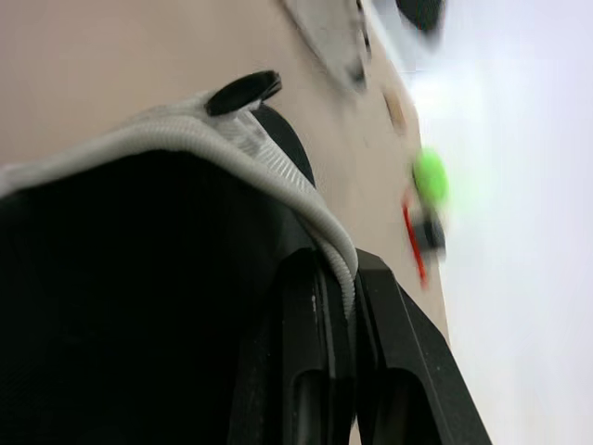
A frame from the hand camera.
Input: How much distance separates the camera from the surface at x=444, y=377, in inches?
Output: 2.3 inches
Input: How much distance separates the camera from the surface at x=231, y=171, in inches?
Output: 2.6 inches
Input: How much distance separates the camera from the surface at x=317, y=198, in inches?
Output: 2.8 inches
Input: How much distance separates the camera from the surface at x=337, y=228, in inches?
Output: 2.8 inches
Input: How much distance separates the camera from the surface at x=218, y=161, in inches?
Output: 2.6 inches
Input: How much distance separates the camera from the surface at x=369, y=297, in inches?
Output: 2.6 inches
